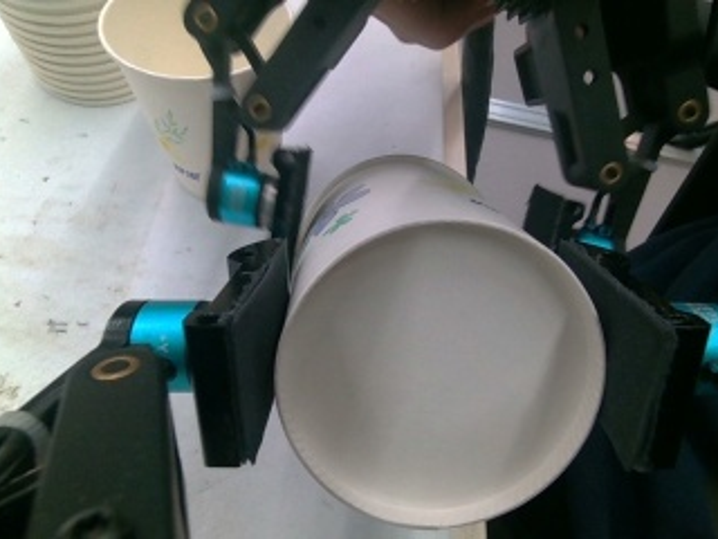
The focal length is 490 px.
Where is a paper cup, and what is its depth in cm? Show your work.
Location: (440, 353)
Edges: (318, 481), (524, 234)
Size in the image = √((524 − 318)² + (481 − 234)²) = 322 px
True size ≈ 5.3 cm
Depth = focal length × true size / size in the image = 490 × 5.3 / 322 = 8.1 cm
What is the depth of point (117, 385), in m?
0.064
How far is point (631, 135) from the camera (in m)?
0.127
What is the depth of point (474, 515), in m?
0.082
